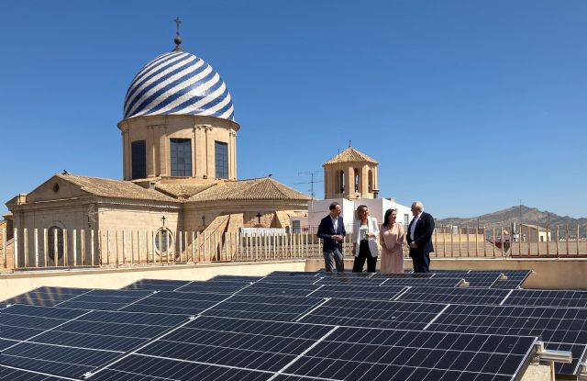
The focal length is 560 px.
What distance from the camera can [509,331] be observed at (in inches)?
168

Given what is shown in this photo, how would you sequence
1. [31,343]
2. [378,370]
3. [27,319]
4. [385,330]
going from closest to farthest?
[378,370]
[385,330]
[31,343]
[27,319]

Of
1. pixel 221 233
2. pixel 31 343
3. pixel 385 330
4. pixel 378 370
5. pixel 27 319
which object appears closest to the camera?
pixel 378 370

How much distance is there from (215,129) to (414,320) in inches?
1546

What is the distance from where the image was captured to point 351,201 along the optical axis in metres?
33.3

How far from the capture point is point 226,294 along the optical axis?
6.58m

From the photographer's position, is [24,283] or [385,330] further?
[24,283]

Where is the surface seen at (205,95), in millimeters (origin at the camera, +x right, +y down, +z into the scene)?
(-6696, -7222, 42938)

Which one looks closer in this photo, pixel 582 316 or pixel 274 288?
pixel 582 316

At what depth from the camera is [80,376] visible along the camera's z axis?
394 centimetres

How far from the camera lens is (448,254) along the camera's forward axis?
1792cm

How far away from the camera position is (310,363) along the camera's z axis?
3650mm

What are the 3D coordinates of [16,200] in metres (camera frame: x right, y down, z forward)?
(-18.19, 0.66, 36.94)

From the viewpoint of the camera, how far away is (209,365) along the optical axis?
3836 millimetres

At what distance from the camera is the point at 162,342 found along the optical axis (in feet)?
14.8

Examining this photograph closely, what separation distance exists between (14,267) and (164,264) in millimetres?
3993

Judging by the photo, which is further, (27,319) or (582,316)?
(27,319)

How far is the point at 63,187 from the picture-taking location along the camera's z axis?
34.3 metres

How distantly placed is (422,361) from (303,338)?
3.47ft

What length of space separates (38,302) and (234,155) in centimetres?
3810

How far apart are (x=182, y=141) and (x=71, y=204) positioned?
10739 mm

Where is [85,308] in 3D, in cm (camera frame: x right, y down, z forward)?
(-239, 136, 645)

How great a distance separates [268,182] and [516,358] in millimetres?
36589
